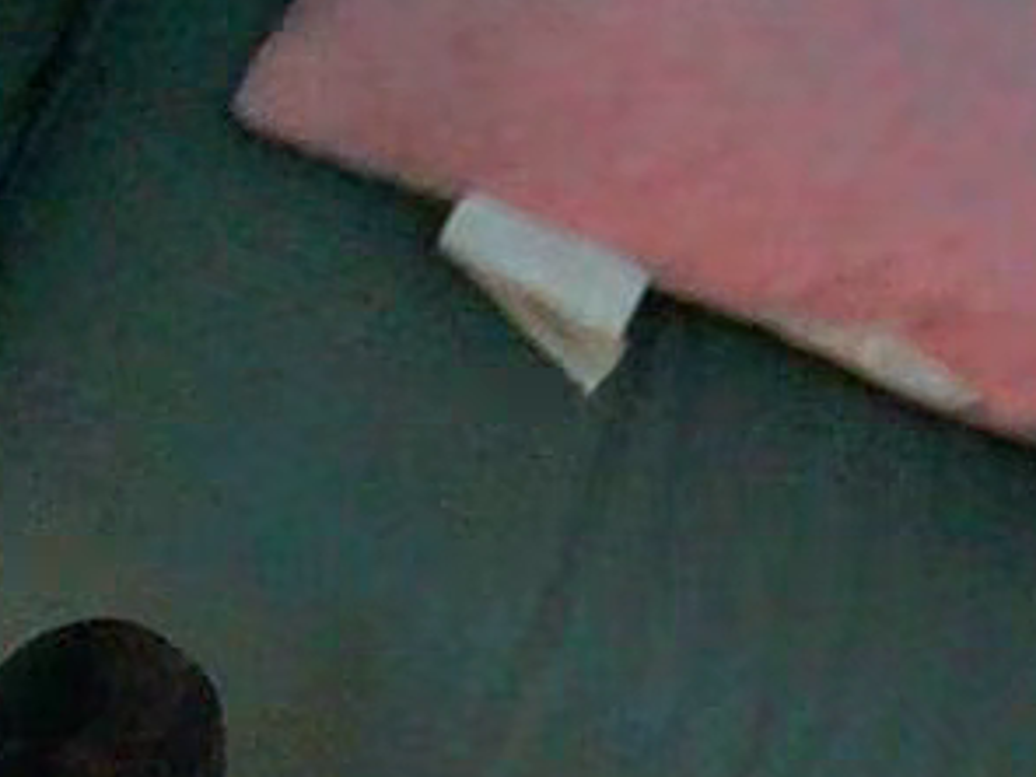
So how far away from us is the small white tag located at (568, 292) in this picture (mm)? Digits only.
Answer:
323
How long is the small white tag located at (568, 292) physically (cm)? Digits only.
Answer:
4.8
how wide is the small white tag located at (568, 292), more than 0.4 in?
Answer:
yes
